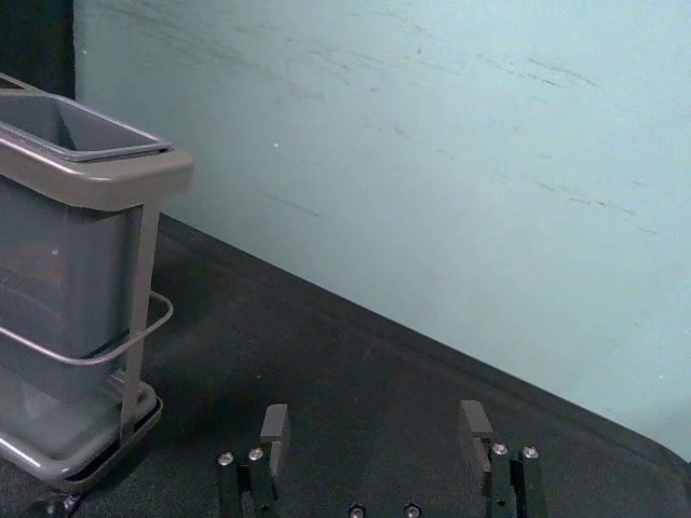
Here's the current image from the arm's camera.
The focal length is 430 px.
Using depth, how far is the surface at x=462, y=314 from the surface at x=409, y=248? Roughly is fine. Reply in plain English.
Roughly 14 centimetres in a straight line.
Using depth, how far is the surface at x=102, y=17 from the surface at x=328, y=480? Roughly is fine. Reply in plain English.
Roughly 84 centimetres in a straight line.
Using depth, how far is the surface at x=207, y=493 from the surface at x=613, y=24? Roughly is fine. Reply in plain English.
Roughly 65 centimetres in a straight line.
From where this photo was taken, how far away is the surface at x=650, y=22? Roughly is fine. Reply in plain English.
Maybe 51 centimetres.
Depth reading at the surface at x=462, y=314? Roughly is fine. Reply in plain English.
I'd estimate 71 centimetres.
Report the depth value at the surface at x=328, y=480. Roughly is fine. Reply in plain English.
It's roughly 27 centimetres from the lens.
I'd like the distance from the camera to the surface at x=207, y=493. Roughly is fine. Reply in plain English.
Close to 24 centimetres.
